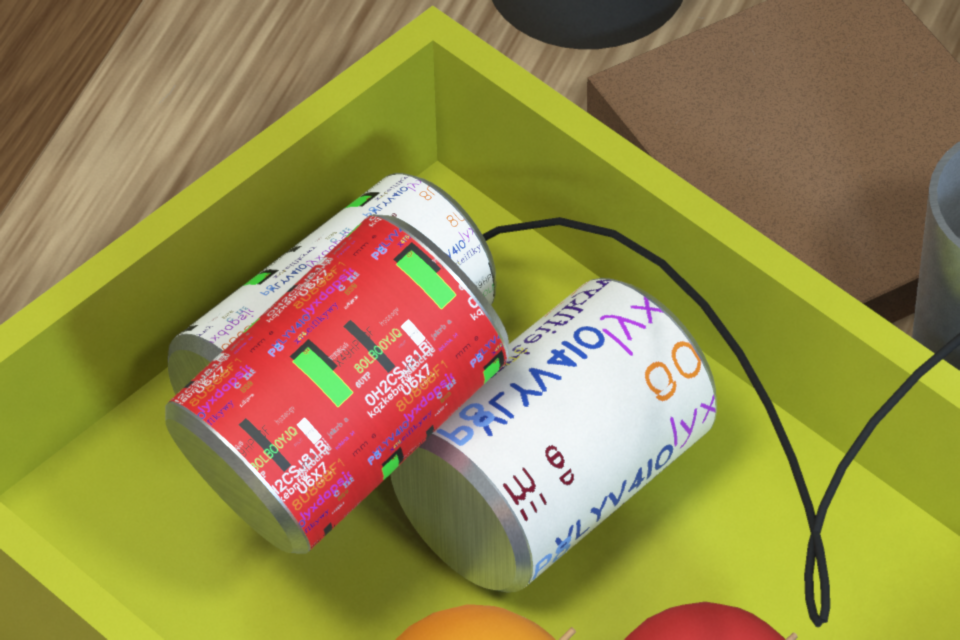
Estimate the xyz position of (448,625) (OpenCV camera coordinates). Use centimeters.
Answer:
(-1.1, 10.7, 132.1)

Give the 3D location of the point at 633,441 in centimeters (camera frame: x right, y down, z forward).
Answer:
(5.7, 4.5, 140.3)

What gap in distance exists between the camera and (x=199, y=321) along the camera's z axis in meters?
1.440

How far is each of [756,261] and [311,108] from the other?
0.624ft

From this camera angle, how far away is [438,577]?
56.34 inches

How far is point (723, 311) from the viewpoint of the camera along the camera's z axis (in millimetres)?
1470

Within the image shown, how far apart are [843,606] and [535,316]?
184 millimetres

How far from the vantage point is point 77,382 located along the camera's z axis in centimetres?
145.6

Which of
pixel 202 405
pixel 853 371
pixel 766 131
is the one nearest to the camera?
pixel 202 405

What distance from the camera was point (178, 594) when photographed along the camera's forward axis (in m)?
1.428

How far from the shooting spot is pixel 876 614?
1.417m

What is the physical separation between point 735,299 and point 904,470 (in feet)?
0.304

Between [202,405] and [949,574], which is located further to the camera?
[949,574]

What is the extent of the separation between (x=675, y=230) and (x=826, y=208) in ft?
0.287

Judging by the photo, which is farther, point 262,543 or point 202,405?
point 262,543

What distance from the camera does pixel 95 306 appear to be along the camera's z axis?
143.6cm

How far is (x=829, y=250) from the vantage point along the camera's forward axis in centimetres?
150.5
